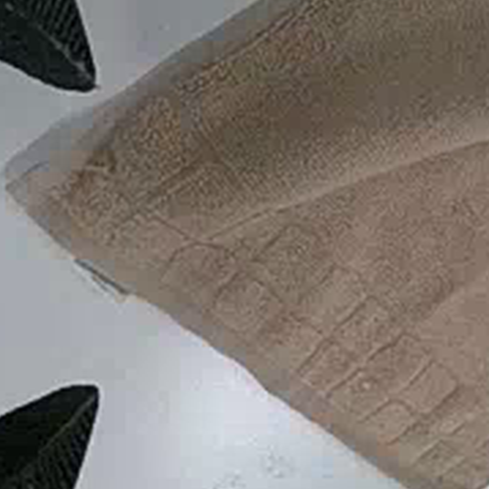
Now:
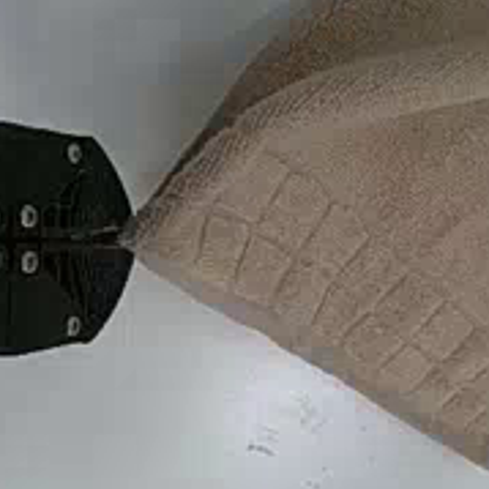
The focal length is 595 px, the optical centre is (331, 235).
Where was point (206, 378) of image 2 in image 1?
[177, 422]
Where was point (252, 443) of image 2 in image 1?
[215, 488]
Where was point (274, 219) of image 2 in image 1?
[260, 272]
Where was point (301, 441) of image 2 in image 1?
[269, 485]
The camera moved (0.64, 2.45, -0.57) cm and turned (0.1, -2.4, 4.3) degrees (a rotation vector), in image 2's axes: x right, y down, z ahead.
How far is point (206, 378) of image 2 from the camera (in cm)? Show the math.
Match in image 1: (177, 422)
Lens distortion: small
Without the rotation = (177, 422) rotated by (-0.1, 2.4, -4.3) degrees = (218, 431)
Shift in y = 431 − 378 = 53 px
Pixels from centre = 431 − 235 = 196 px
Depth = (focal length × move down − pixels from centre × move ahead) / shift = (595 × 2.45 − 196 × (-0.57)) / 53 = (1457.75 − (-111.72)) / 53 = 1569.47 / 53 = 29.6 cm
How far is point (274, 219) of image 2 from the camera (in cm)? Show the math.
Match in image 1: (260, 272)
Lens distortion: small
Without the rotation = (260, 272) rotated by (-0.1, 2.4, -4.3) degrees = (288, 277)
Shift in y = 277 − 219 = 58 px
Pixels from centre = 277 − 235 = 42 px
Depth = (focal length × move down − pixels from centre × move ahead) / shift = (595 × 2.45 − 42 × (-0.57)) / 58 = (1457.75 − (-23.94)) / 58 = 1481.69 / 58 = 25.5 cm
